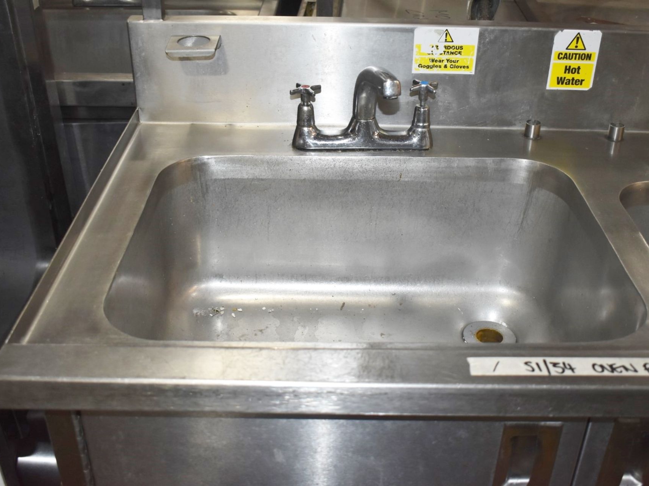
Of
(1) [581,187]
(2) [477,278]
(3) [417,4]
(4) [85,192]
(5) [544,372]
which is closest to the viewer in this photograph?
(5) [544,372]

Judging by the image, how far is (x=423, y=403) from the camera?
655 millimetres

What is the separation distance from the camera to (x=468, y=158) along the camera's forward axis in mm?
1119

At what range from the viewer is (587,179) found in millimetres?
1047

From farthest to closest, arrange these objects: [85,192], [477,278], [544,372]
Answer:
[85,192]
[477,278]
[544,372]

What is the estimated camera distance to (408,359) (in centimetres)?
68

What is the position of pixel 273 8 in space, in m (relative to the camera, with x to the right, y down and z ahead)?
(-0.15, -0.72, 1.96)

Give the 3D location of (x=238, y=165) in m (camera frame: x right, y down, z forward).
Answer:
(-0.15, -0.14, 1.12)

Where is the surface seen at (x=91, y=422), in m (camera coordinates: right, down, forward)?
(-0.26, 0.20, 0.73)

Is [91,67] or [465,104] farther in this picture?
[91,67]

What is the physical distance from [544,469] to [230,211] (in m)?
0.68

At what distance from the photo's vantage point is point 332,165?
1129 mm

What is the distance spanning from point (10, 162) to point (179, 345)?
1.02 m

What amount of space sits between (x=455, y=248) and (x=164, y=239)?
529 mm

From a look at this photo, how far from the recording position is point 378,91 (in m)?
1.02

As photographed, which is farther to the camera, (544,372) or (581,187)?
(581,187)

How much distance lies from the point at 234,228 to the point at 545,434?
2.17 feet

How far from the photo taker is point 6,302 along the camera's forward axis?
163 cm

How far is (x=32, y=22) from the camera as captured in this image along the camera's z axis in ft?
4.66

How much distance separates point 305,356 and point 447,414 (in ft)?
0.52

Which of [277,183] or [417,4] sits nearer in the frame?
[277,183]

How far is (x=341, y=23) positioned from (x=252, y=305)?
20.7 inches

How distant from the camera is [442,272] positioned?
1.21 metres
